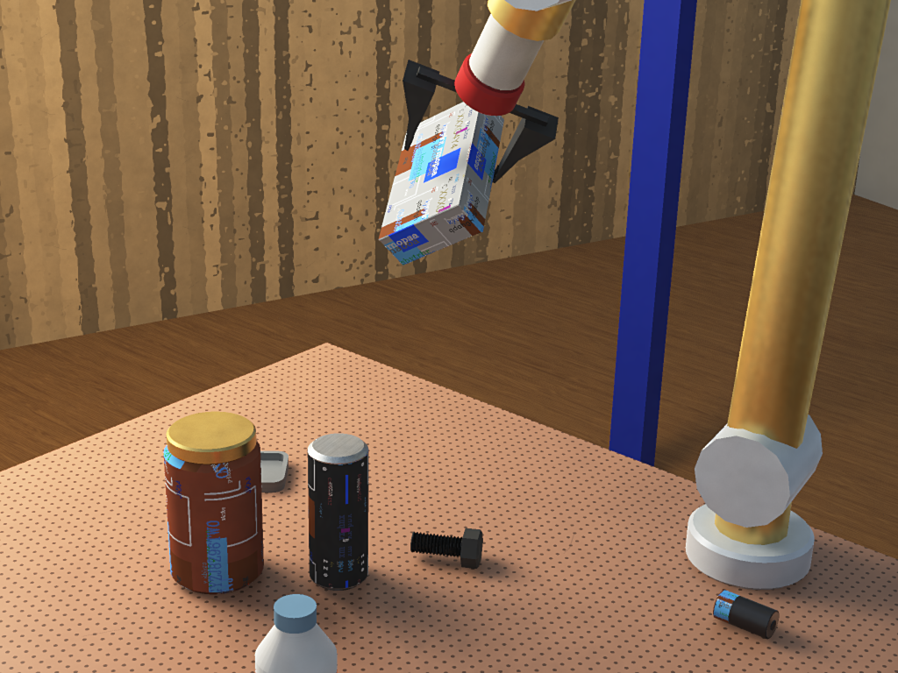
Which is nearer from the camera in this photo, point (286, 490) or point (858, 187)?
point (286, 490)

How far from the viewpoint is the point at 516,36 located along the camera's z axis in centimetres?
119.7

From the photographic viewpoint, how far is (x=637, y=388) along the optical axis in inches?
120.75

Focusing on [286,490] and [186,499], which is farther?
[286,490]

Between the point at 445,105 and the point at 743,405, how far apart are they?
3.06m

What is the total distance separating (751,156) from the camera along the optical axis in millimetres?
4918

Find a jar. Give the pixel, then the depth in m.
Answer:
[214, 502], 1.198 m

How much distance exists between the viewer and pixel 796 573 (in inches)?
50.06

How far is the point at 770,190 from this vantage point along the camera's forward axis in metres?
1.17

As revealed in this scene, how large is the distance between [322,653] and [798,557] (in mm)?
488

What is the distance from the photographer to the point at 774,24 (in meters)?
4.76

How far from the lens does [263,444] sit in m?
1.51

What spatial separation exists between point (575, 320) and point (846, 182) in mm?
2880

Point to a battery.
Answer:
(745, 614)

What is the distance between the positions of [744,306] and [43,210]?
200.9 cm

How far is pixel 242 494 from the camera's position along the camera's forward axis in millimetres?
1209

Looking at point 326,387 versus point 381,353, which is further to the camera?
point 381,353

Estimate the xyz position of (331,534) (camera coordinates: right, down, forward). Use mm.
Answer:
(-102, 172, 1224)

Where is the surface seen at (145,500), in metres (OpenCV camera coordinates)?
(-0.301, 0.163, 1.390)
